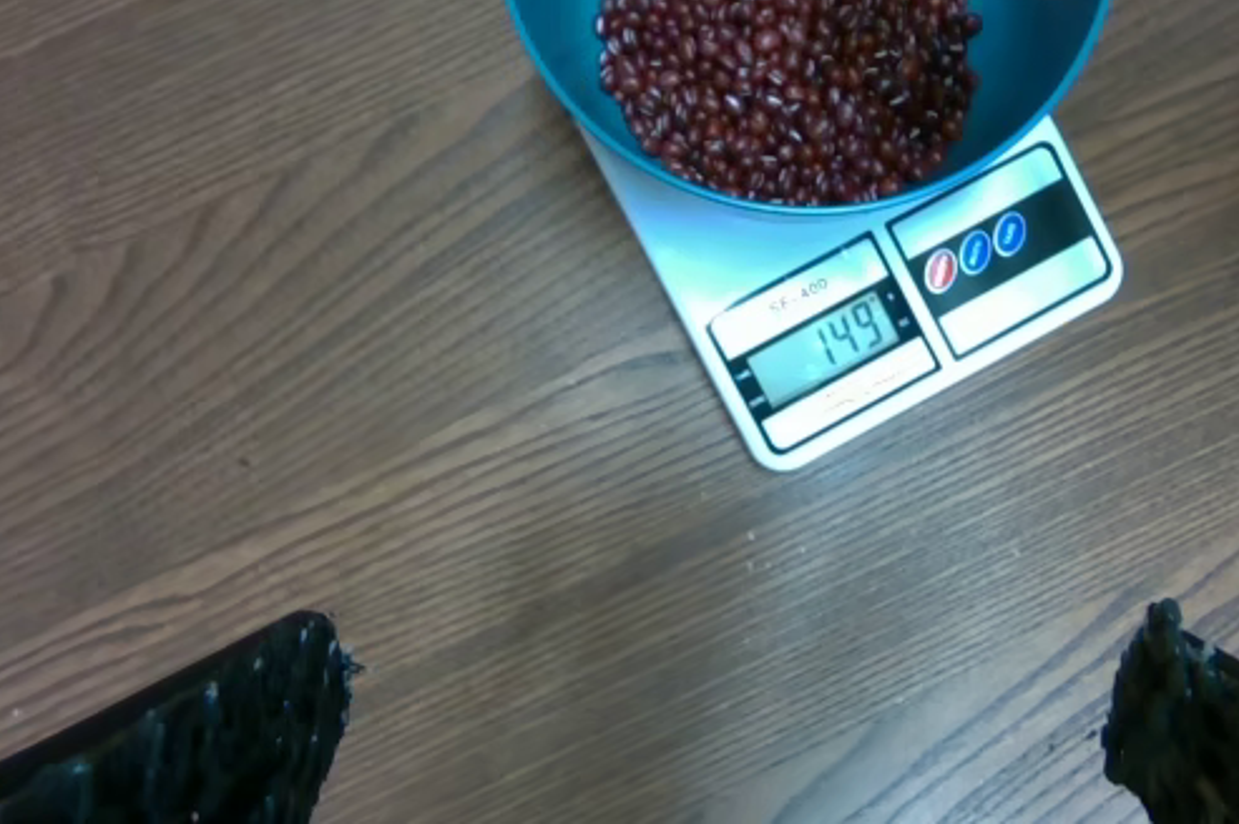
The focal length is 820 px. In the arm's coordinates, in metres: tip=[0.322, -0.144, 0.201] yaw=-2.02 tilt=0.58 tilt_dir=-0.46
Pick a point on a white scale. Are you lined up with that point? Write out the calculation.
White scale: pixel (906, 325)
Where the gripper would land: (734, 534)
Error right in the image ≈ 0.060 m
Error up in the image ≈ 0.076 m
Image right, in the arm's axes = (cos(yaw), sin(yaw)) = (cos(-2.02), sin(-2.02)) = (-0.434, -0.901)
Image up, in the arm's axes = (-sin(yaw), cos(yaw)) = (0.901, -0.434)
Move = error right * image right + error up * image up = 0.060 * (-0.434, -0.901) + 0.076 * (0.901, -0.434) = (0.042, -0.087) m
Target = tip + move = (0.322, -0.144) + (0.042, -0.087) = (0.364, -0.231) m
Distance to move = sqrt(0.042^2 + (-0.087)^2) = 0.097 m
Lined up (within 0.02 m)? 0.097 >= 0.02, so no
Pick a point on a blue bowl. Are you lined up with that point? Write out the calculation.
Blue bowl: pixel (554, 23)
Where the gripper would land: (734, 534)
Error right in the image ≈ -0.056 m
Error up in the image ≈ 0.153 m
Image right, in the arm's axes = (cos(yaw), sin(yaw)) = (cos(-2.02), sin(-2.02)) = (-0.434, -0.901)
Image up, in the arm's axes = (-sin(yaw), cos(yaw)) = (0.901, -0.434)
Move = error right * image right + error up * image up = -0.056 * (-0.434, -0.901) + 0.153 * (0.901, -0.434) = (0.162, -0.016) m
Target = tip + move = (0.322, -0.144) + (0.162, -0.016) = (0.484, -0.160) m
Distance to move = sqrt(0.162^2 + (-0.016)^2) = 0.163 m
Lined up (within 0.02 m)? 0.163 >= 0.02, so no
